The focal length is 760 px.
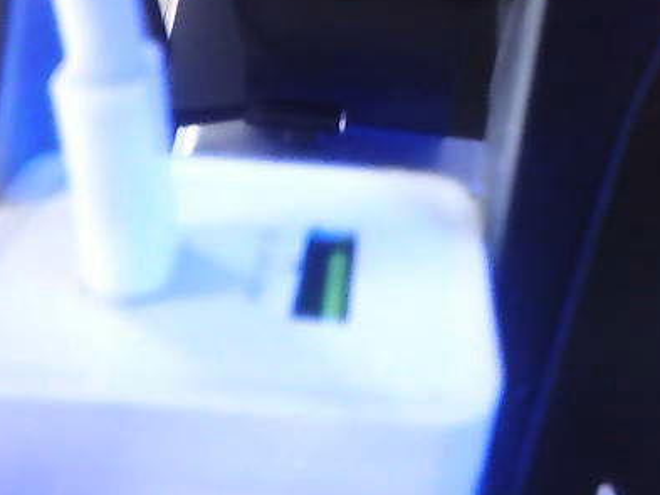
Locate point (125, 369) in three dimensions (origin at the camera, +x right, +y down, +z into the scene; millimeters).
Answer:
(-16, 10, 63)

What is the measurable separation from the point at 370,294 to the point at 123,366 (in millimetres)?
21

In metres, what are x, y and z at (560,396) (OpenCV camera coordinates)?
(0.108, 0.070, 0.359)

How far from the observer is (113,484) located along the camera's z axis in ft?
0.223

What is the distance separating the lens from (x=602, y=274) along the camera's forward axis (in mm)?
376

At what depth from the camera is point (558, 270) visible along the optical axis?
0.076 meters

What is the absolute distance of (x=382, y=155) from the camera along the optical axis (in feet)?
0.549

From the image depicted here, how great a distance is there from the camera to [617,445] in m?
0.348

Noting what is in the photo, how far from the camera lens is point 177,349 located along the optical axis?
6.4cm

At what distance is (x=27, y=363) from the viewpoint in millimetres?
63

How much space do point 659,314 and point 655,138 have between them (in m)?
0.097

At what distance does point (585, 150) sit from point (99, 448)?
0.167ft

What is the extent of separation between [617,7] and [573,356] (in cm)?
32.0

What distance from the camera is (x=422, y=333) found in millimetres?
63

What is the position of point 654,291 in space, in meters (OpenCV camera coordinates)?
(0.160, 0.022, 0.370)

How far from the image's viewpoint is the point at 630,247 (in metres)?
0.378

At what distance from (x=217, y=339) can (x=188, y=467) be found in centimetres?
1.1
